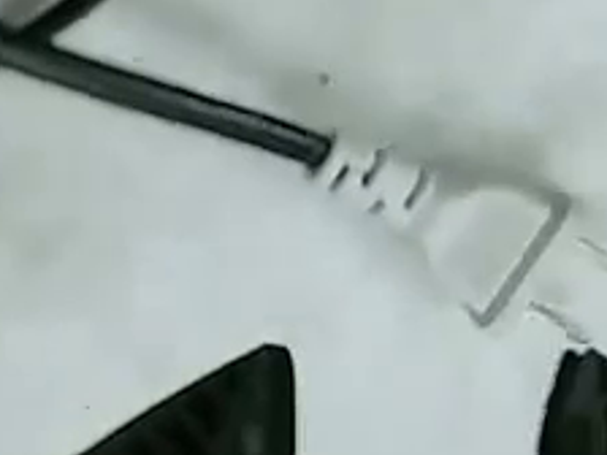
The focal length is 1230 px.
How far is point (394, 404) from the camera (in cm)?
19.5
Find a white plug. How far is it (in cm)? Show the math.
Position in the image: (502, 242)
Endpoints: (434, 274), (514, 182)
Apparent size = √((514 − 434)² + (274 − 182)²) = 122 px
True size ≈ 1.9 cm
Distance from the camera = focal length × true size / apparent size = 1230 × 1.9 / 122 = 19.2 cm
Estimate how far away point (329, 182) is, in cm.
18.2
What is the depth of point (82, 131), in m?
0.17
